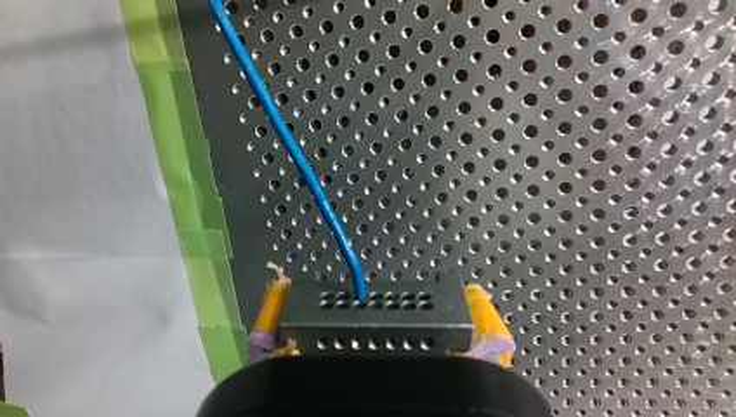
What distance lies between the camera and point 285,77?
1.139ft

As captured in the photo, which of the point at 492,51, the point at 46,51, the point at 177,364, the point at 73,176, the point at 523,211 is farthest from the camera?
the point at 177,364

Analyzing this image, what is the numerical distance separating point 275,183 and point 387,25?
0.455 feet

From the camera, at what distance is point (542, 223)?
0.357 meters

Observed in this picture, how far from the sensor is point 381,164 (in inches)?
14.19

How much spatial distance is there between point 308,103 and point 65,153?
0.696 feet

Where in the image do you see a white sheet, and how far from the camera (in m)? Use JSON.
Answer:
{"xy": [70, 174], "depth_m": 0.425}

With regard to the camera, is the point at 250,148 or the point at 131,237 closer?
the point at 250,148

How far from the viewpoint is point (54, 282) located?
487 mm

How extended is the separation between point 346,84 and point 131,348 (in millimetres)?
326

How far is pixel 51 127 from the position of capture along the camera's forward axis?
0.409 meters

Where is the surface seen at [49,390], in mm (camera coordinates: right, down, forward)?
(-332, 173, 543)

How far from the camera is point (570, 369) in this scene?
0.401m

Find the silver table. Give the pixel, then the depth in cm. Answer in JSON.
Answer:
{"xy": [537, 174], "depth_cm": 34.3}

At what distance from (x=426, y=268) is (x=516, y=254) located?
66 millimetres

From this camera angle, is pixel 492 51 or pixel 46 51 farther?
pixel 46 51

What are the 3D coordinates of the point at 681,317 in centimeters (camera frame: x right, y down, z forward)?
(21.8, 6.6, 36.7)

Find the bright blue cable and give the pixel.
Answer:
(294,155)

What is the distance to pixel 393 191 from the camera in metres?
0.367

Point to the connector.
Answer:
[374,322]

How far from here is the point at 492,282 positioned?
386mm
